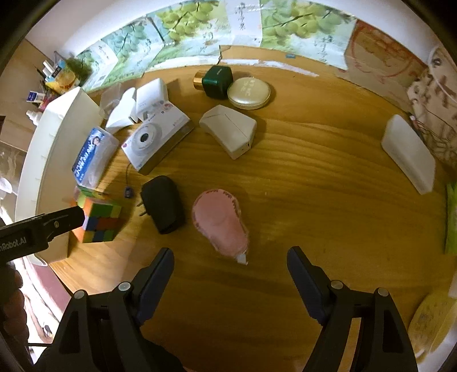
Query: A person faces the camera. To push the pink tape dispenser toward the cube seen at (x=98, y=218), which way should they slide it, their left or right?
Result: right
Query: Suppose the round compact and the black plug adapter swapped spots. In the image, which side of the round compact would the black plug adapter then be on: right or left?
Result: right
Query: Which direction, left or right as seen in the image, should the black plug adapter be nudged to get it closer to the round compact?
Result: right
